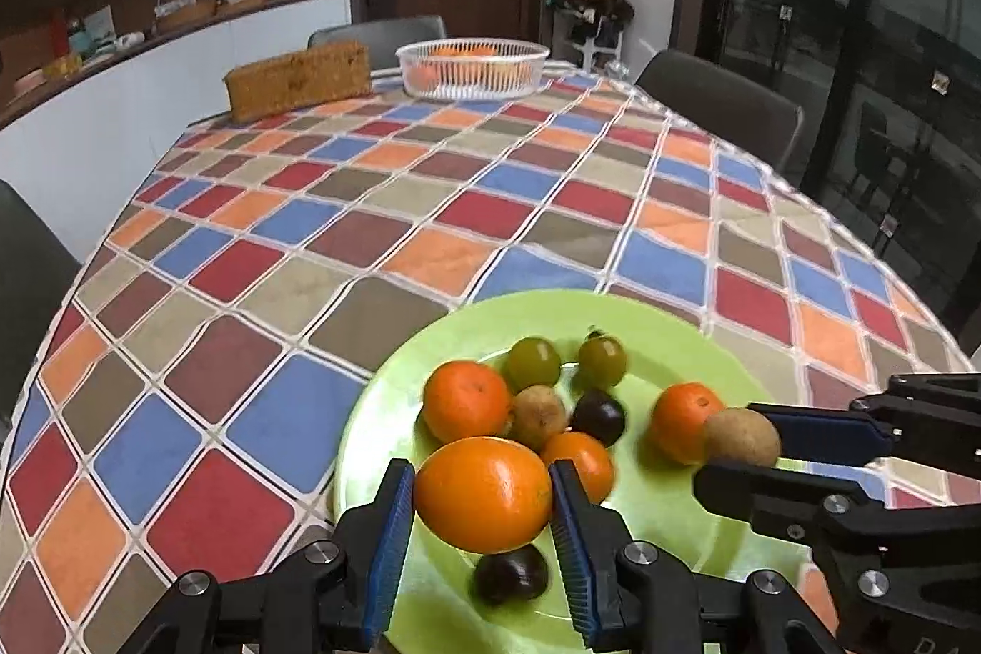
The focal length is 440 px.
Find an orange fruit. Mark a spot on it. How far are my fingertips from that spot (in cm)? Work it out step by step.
Where the fingertips would meet: at (479, 473), depth ≈ 13.1 cm
Orange fruit: at (483, 494), depth ≈ 10.2 cm
Forward = object depth - fingertip depth = 10.2 - 13.1 = -2.9 cm
Right of the fingertips ≈ 0.1 cm
Down from the fingertips ≈ -0.3 cm
Straight-line distance = √(forward² + right² + down²) = √((-2.9)² + 0.1² + (-0.3)²) = 2.9 cm
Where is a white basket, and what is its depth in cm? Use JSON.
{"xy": [506, 75], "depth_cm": 60.7}
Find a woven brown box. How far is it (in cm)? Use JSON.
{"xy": [328, 71], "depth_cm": 59.8}
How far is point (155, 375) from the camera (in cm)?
23.7
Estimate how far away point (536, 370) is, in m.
0.212
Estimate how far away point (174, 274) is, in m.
0.311
